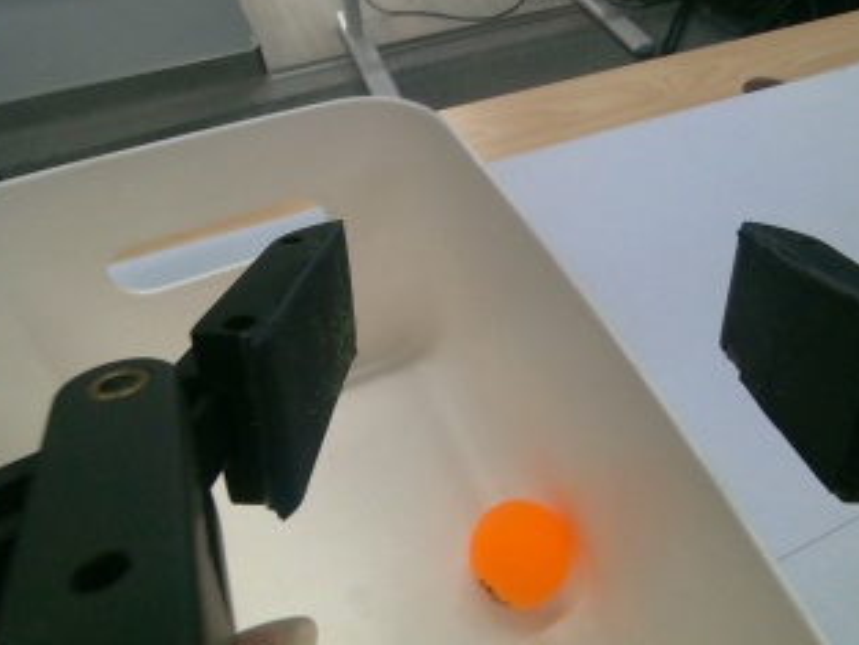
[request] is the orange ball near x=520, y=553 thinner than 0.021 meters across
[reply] no
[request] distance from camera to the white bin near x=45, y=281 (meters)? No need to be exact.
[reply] 0.21 meters from the camera.
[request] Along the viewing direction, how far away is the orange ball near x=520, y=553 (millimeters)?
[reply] 241 millimeters.
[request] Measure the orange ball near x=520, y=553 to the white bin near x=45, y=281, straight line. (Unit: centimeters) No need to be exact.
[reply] Estimated: 20 centimeters.
